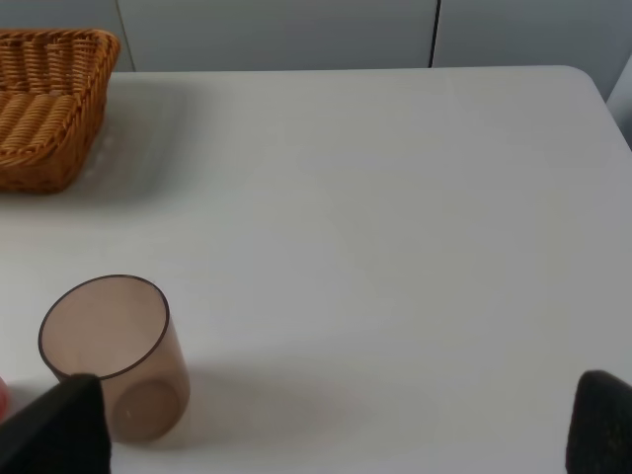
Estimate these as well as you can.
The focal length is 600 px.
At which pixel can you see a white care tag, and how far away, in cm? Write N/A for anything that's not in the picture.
N/A
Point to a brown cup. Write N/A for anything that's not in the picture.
(114,355)
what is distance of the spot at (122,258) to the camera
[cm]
47.7cm
